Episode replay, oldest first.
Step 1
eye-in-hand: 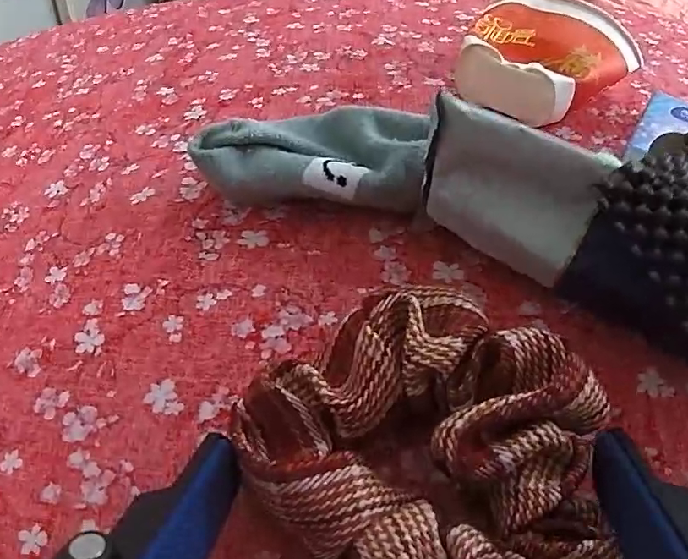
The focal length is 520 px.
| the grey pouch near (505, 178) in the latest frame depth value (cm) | 14.6 |
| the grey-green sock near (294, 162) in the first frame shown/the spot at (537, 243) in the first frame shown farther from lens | grey-green sock near (294, 162) in the first frame shown |
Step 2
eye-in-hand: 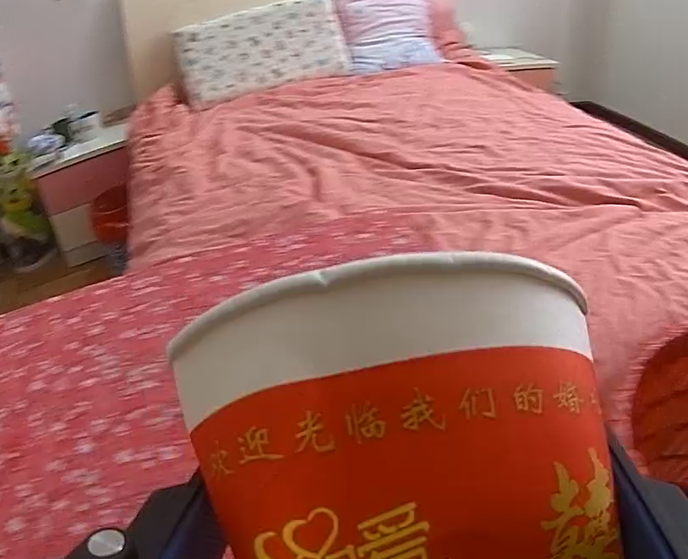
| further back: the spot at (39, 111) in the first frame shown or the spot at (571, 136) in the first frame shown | spot at (39, 111) in the first frame shown |
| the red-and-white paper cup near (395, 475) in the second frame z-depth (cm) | 7.6 |
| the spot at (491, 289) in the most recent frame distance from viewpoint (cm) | 8.8 |
